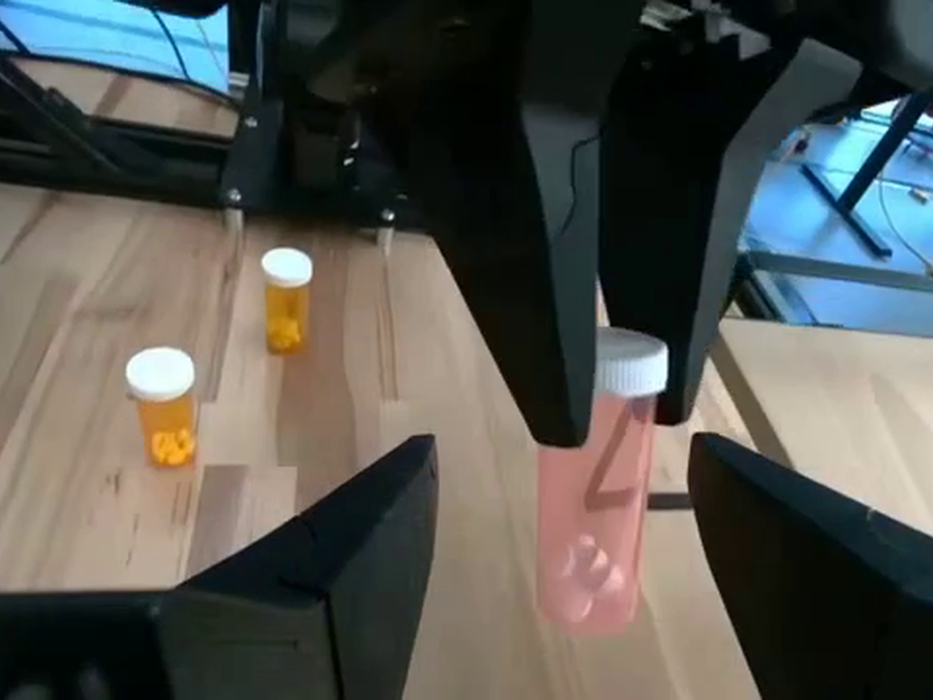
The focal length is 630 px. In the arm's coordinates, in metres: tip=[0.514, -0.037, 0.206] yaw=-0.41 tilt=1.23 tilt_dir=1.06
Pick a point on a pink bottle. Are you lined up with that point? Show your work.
Pink bottle: at (597, 510)
Going straight down, the gripper lands at: (575, 456)
Error right in the picture ~ 0.011 m
Error up in the picture ~ 0.003 m
Picture right, in the arm's axes = (cos(yaw), sin(yaw)) = (cos(-0.41), sin(-0.41)) = (0.917, -0.399)
Picture up, in the arm's axes = (-sin(yaw), cos(yaw)) = (0.399, 0.917)
Move = error right * picture right + error up * picture up = 0.011 * (0.917, -0.399) + 0.003 * (0.399, 0.917) = (0.011, -0.002) m
Target = tip + move = (0.514, -0.037) + (0.011, -0.002) = (0.525, -0.039) m
Length of the move = sqrt(0.011**2 + (-0.002)**2) = 0.011 m
Lined up (within 0.02 m)? 0.011 < 0.02, so yes
